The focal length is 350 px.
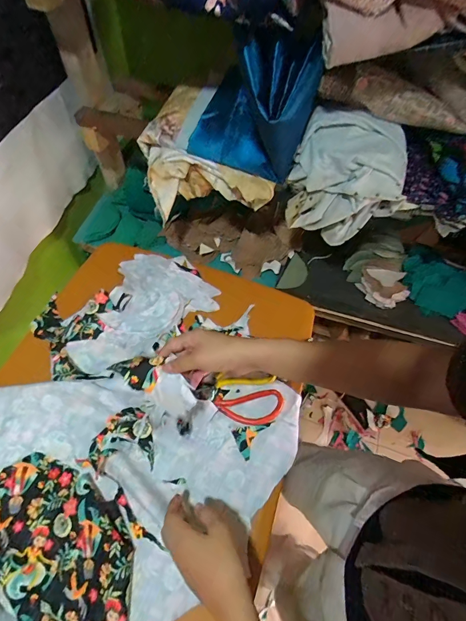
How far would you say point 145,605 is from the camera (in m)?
0.429

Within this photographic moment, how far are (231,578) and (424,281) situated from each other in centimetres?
69.1

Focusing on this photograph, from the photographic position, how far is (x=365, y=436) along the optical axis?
120.9cm

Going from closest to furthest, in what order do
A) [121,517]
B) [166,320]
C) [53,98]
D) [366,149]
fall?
[121,517] → [366,149] → [166,320] → [53,98]

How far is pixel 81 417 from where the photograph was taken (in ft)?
1.753

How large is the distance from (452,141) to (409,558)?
596mm

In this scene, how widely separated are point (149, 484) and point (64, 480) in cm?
11.8

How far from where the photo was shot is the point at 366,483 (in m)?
0.511

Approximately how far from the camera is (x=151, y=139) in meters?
0.598

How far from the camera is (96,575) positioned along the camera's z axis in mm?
431

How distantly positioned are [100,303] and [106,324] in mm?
48

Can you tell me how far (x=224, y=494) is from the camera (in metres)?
0.496

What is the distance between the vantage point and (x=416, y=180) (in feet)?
1.881

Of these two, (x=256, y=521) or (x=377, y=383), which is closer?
(x=377, y=383)

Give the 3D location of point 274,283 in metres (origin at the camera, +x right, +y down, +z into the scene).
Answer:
(0.101, -0.065, 0.832)

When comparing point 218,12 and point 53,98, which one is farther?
point 53,98

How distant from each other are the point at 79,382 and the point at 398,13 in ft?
2.111

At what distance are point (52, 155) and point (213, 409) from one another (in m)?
0.676

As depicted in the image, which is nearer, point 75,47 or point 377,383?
point 377,383

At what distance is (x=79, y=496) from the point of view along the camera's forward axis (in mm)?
467

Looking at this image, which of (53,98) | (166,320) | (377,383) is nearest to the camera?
(377,383)

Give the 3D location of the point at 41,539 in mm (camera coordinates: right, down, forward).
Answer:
(-252, 301, 461)

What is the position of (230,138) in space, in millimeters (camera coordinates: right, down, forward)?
(-4, -282, 565)
